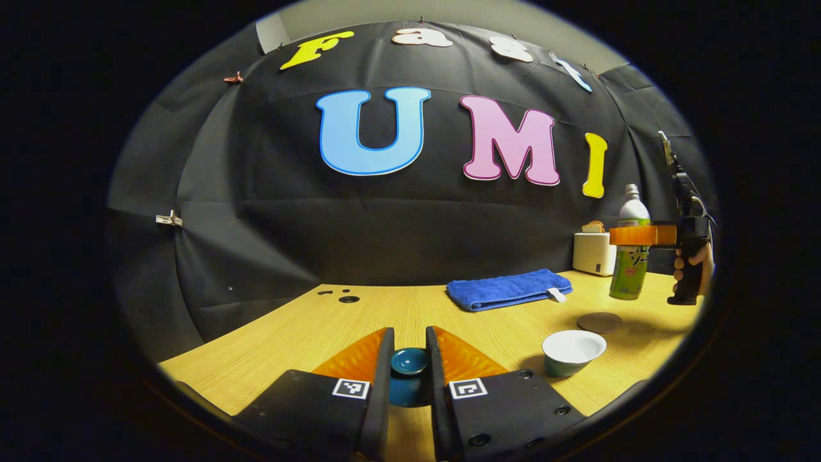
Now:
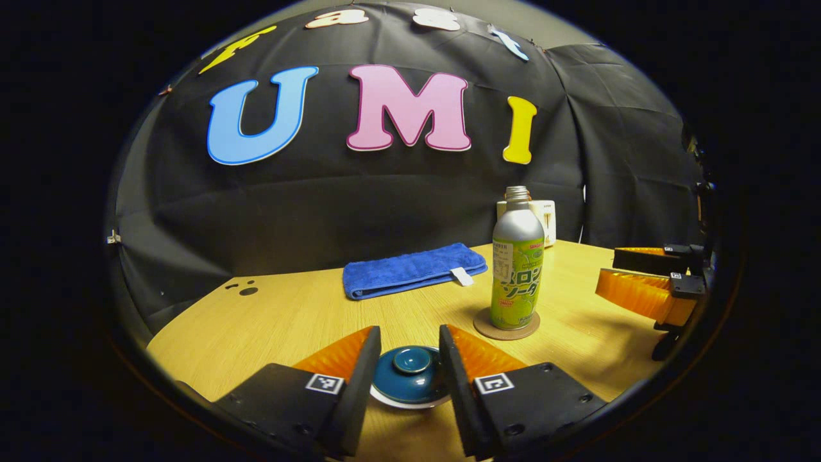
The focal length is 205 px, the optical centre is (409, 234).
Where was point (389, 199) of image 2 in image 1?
[494, 225]
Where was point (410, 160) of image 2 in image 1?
[512, 191]
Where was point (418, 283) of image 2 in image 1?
[523, 299]
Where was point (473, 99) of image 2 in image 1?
[558, 136]
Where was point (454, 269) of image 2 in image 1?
[550, 289]
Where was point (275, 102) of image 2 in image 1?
[395, 119]
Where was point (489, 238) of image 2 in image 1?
[568, 266]
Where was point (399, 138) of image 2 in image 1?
[506, 171]
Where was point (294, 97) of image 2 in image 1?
[413, 118]
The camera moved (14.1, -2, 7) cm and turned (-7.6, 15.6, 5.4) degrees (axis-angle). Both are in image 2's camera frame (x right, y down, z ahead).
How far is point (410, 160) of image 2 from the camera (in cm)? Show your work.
In image 1: (512, 191)
Lens distortion: too large to triangulate
Depth ≈ 53.2 cm
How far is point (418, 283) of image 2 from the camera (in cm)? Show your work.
In image 1: (523, 299)
Lens distortion: too large to triangulate
Depth ≈ 42.8 cm
